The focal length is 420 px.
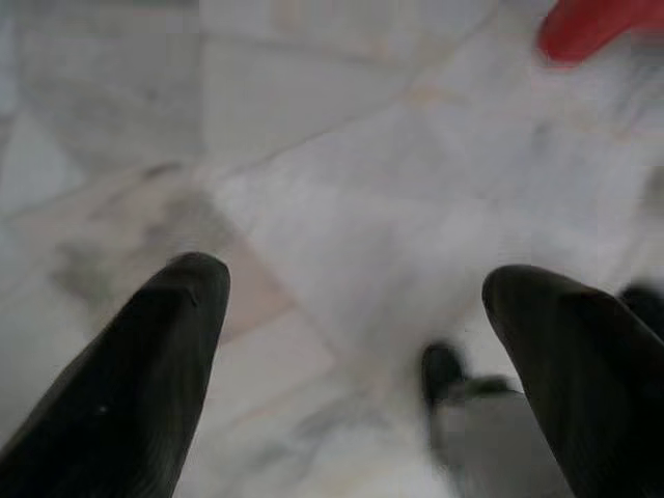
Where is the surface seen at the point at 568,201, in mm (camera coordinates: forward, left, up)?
(606, -337, 70)

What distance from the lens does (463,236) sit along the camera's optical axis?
621 millimetres

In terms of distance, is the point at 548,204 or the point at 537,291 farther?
the point at 548,204

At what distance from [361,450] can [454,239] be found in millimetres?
352

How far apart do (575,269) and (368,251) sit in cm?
30.1

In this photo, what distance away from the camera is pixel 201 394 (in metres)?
0.084

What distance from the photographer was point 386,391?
24.98 inches

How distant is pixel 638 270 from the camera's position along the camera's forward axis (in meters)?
0.600

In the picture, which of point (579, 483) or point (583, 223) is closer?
point (579, 483)

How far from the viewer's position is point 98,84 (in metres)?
0.808

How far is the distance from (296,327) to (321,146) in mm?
278

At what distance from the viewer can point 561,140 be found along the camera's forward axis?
60.4cm

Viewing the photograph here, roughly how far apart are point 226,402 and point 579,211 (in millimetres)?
606

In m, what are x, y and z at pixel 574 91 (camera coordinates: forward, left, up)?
(0.600, -0.343, 0.227)

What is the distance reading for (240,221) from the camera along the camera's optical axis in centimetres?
64.9

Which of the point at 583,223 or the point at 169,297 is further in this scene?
the point at 583,223

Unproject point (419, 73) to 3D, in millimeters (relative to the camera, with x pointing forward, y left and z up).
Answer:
(618, -124, 261)

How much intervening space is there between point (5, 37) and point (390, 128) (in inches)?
32.48

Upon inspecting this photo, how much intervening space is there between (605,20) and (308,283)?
0.501 meters

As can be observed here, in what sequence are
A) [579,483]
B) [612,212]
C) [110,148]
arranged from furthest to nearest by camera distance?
1. [110,148]
2. [612,212]
3. [579,483]

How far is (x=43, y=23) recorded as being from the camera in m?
0.845

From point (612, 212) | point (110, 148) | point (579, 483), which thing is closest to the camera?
point (579, 483)

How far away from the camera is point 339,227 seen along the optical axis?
636 millimetres
